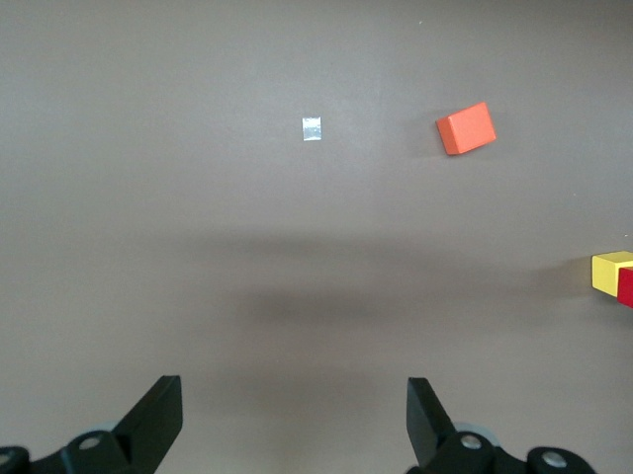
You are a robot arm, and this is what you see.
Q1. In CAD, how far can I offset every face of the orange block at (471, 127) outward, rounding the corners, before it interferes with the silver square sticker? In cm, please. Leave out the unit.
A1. 15.0

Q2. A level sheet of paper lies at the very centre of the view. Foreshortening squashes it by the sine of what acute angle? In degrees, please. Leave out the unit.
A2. 80

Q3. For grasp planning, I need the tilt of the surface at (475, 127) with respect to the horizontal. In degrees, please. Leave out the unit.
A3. 2

